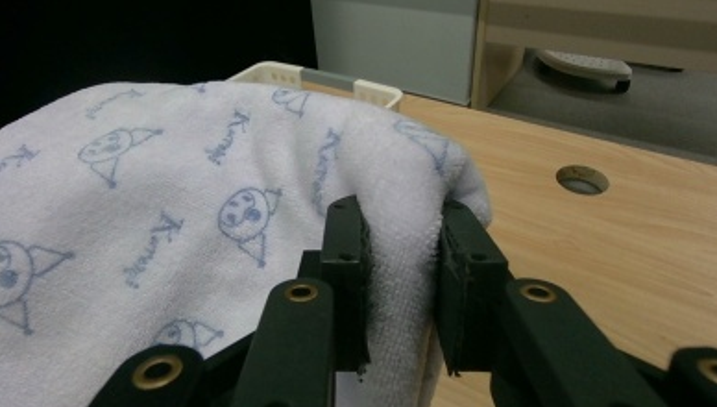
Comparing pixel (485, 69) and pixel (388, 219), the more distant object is pixel (485, 69).
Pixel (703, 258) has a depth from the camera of 0.32 m.
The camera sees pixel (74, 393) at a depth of 0.10 m.
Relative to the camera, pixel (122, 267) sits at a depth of 0.12 m.
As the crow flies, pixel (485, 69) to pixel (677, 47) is 0.57 m.
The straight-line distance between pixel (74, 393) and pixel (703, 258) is 0.42 m.
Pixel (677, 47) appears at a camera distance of 1.11 m.
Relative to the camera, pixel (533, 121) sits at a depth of 1.53 m.
